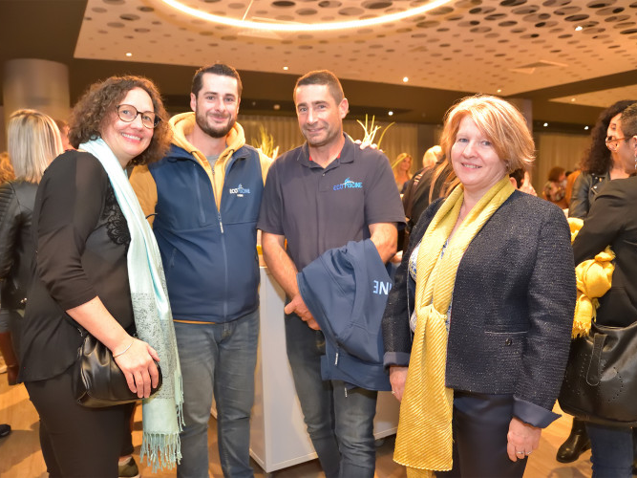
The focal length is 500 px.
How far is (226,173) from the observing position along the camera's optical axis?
2003 mm

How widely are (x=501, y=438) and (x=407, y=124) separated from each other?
14.3m

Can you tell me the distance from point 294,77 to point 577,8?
15.3 feet

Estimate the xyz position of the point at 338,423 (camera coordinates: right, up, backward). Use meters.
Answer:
(0.08, -0.72, -1.95)

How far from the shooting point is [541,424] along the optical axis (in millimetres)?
1286

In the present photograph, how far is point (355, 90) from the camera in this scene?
10164mm

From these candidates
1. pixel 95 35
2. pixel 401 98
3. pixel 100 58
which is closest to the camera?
pixel 95 35

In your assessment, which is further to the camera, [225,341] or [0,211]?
[0,211]

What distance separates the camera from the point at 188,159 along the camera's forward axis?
1.93 metres

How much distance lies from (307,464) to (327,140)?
68.6 inches

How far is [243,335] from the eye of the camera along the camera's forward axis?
2.03 metres

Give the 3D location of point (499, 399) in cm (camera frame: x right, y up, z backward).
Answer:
(50, -44, -138)

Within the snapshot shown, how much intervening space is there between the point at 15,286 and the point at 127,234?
161cm

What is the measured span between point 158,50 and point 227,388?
20.9 ft

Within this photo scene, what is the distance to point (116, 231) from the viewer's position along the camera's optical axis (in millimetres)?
1437

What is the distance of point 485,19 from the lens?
626cm

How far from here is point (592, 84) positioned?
408 inches

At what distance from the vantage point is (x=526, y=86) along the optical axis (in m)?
10.5

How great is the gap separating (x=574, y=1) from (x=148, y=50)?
5.54m

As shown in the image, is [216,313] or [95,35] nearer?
[216,313]

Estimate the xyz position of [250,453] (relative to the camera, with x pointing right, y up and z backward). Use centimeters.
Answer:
(-36, -114, -265)

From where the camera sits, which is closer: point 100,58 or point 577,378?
point 577,378

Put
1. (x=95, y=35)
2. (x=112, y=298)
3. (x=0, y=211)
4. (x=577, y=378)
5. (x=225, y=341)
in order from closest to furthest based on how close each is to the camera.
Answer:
(x=112, y=298) → (x=577, y=378) → (x=225, y=341) → (x=0, y=211) → (x=95, y=35)
